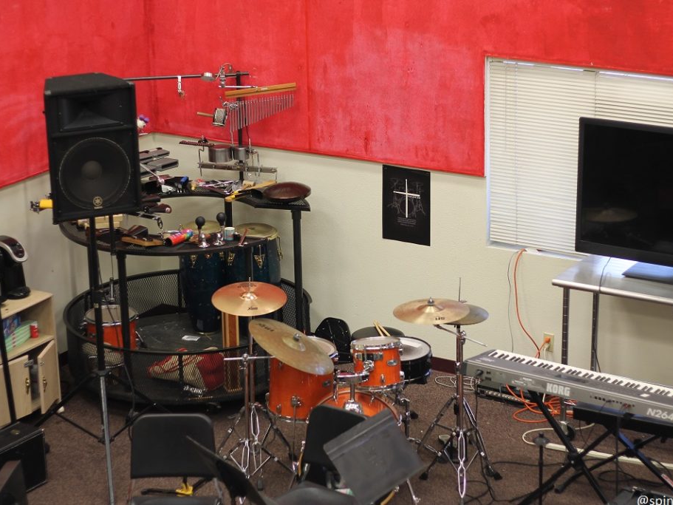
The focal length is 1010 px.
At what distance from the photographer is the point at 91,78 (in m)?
5.33

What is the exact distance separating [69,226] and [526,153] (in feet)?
9.73

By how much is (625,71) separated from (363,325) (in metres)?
2.62

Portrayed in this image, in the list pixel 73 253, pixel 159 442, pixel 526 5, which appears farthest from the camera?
pixel 73 253

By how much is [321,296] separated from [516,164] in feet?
5.97

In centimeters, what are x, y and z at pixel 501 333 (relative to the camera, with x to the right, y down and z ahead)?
(110, 54, 670)

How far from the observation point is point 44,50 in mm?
6617

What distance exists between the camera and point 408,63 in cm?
654

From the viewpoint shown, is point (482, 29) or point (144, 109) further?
point (144, 109)

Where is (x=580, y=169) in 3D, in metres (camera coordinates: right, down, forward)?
(1.40, -0.48, 5.76)

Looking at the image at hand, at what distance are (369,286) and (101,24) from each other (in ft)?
8.61

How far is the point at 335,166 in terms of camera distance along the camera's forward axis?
7040mm

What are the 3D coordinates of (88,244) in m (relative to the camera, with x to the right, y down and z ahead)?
(-1.50, -0.05, 6.09)

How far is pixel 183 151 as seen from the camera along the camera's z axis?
7574 millimetres

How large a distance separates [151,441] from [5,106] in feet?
8.82

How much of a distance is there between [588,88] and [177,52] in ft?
10.0

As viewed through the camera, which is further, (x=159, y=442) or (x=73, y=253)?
(x=73, y=253)

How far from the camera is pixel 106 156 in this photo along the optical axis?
17.6 feet

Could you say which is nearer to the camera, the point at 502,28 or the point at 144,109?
the point at 502,28

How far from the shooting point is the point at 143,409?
6458 millimetres

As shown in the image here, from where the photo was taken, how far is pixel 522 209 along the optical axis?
6443mm

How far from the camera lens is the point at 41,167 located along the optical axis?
22.2 ft

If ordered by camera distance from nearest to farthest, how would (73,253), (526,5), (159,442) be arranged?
1. (159,442)
2. (526,5)
3. (73,253)
